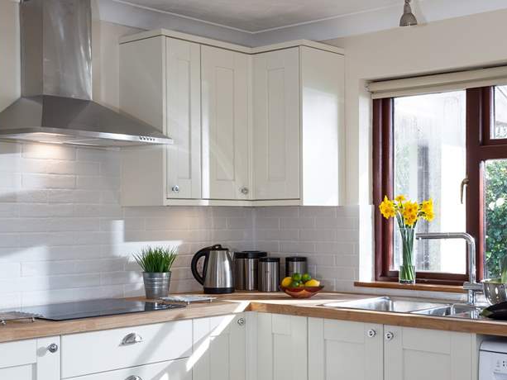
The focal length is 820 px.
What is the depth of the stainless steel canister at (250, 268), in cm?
452.0
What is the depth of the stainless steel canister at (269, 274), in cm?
447.7
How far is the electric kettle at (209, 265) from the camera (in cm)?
425.8
